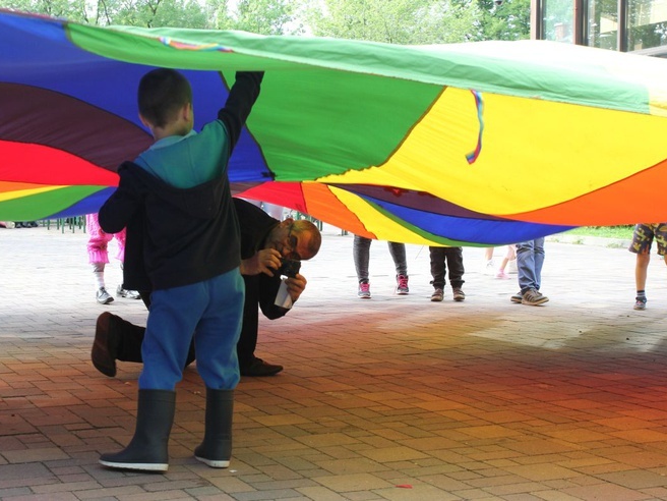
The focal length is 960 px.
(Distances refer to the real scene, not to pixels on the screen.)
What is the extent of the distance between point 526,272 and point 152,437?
672 cm

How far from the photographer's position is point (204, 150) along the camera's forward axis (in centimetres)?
363

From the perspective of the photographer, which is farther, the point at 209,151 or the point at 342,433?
the point at 342,433

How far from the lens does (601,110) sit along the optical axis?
4.43 meters

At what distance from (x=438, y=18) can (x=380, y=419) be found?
43.1 metres

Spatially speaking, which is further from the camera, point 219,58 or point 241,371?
point 241,371

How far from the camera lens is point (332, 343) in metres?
7.16

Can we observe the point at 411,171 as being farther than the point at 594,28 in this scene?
No

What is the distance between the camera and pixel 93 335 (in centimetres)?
735

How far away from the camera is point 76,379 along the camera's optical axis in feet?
18.3

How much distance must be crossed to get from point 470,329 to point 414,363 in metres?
1.69

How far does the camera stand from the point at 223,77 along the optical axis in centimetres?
478

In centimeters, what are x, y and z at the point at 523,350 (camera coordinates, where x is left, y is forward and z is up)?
(-136, 692, -72)

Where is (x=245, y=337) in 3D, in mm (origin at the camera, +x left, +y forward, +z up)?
(513, 5601, -507)

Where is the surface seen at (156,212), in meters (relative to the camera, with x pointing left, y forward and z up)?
(0.67, 3.62, 0.14)

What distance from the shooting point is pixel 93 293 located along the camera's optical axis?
10413 millimetres

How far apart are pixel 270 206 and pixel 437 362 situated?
5249 millimetres

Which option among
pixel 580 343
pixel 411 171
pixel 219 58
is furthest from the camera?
pixel 580 343

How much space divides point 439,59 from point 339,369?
285 cm

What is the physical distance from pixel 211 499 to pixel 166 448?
0.39m

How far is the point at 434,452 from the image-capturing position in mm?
4118

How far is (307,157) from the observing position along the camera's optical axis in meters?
5.78

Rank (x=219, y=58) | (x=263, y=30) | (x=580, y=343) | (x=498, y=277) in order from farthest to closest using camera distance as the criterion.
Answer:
(x=263, y=30)
(x=498, y=277)
(x=580, y=343)
(x=219, y=58)
